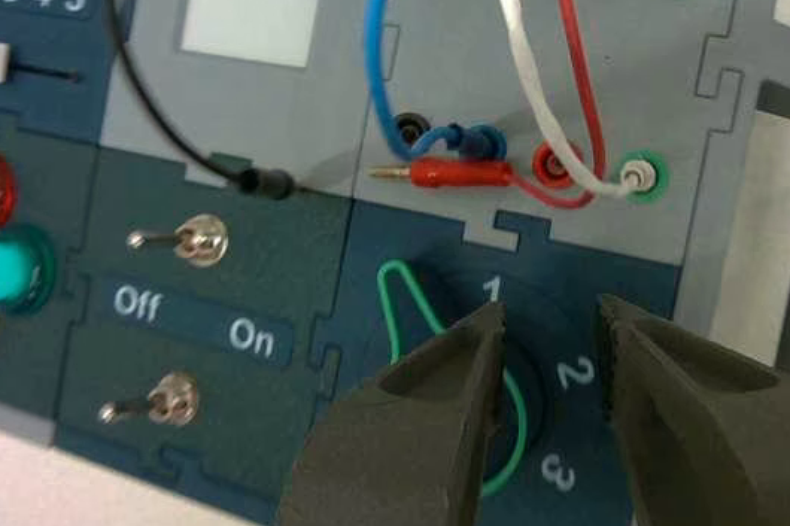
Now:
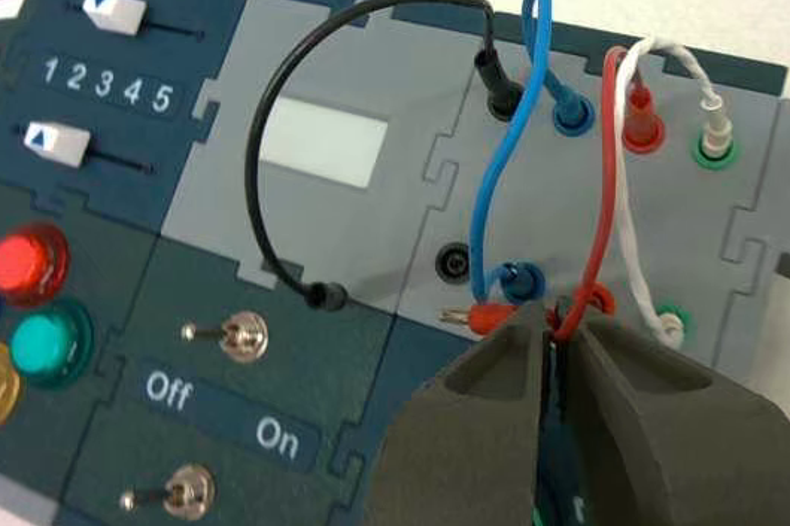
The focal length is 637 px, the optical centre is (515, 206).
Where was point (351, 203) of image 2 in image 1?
[292, 85]
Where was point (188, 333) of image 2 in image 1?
[137, 240]
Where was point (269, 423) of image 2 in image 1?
[241, 325]
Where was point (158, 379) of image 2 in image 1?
[126, 293]
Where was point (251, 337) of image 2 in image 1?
[207, 240]
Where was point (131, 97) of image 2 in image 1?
out of view
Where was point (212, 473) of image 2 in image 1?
[194, 378]
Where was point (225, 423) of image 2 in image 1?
[198, 330]
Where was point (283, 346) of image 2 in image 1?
[244, 245]
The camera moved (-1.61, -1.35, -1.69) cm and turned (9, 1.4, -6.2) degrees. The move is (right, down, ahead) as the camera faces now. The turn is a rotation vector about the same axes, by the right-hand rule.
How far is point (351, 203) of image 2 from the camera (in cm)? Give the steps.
Same point in image 1: (292, 85)
Lens distortion: small
Without the rotation = (292, 85) rotated by (-9, -1.4, 6.2) degrees = (288, 162)
Parallax in x = 288 - 351 = -63 px
Pixels from centre = 288 - 515 = -227 px
Depth = (focal length * move right - pixels from centre * move ahead) / parallax = (637 * (-1.61) - (-227) * (-1.69)) / (-63) = (-1025.57 - 383.63) / (-63) = -1409.2 / (-63) = 22.4 cm
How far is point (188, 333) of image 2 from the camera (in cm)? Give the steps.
Same point in image 1: (137, 240)
Lens distortion: small
Without the rotation = (137, 240) rotated by (-9, -1.4, 6.2) degrees = (102, 299)
Parallax in x = 102 - 188 = -86 px
Pixels from centre = 102 - 515 = -413 px
Depth = (focal length * move right - pixels from centre * move ahead) / parallax = (637 * (-1.61) - (-413) * (-1.69)) / (-86) = (-1025.57 - 697.97) / (-86) = -1723.54 / (-86) = 20.0 cm
